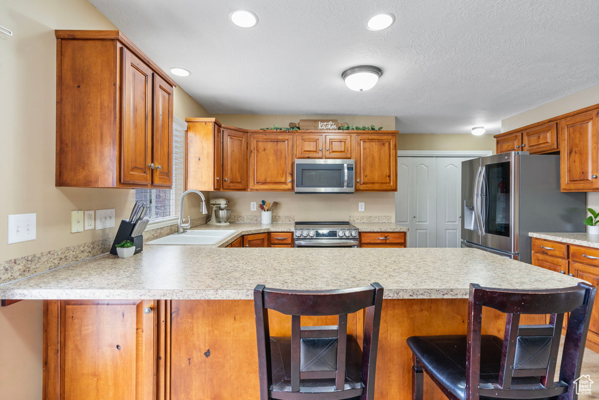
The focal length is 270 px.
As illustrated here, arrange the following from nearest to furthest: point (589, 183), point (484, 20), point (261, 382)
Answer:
point (261, 382), point (484, 20), point (589, 183)

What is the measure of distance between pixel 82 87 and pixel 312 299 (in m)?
1.46

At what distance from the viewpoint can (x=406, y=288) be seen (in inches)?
38.5

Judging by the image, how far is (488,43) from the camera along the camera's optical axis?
1955 millimetres

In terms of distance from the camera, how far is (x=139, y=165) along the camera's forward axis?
1.46 meters

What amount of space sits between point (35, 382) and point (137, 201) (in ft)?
4.11

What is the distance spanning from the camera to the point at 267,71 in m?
2.43

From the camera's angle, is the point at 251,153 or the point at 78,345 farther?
the point at 251,153

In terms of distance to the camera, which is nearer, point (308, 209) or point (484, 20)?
point (484, 20)

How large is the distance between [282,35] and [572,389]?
2.21 m

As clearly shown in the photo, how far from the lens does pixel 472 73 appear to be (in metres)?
2.43

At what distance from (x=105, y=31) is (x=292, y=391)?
5.40 ft

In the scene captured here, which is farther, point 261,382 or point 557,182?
point 557,182

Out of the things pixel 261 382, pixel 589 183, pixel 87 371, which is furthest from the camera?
pixel 589 183

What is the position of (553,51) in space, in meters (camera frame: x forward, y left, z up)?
(2.06, -1.94, 1.13)

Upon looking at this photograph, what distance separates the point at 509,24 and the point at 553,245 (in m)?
2.01

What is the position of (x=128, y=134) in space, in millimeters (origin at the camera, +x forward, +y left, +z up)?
(1348, 855, 329)

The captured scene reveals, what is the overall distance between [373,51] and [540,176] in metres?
2.22

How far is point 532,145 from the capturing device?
307 centimetres

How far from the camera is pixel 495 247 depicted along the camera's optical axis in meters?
2.98

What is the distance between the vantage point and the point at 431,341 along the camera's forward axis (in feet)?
3.44

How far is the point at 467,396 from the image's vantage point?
2.55 feet

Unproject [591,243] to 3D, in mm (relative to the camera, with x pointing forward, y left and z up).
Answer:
(2168, -2349, -350)
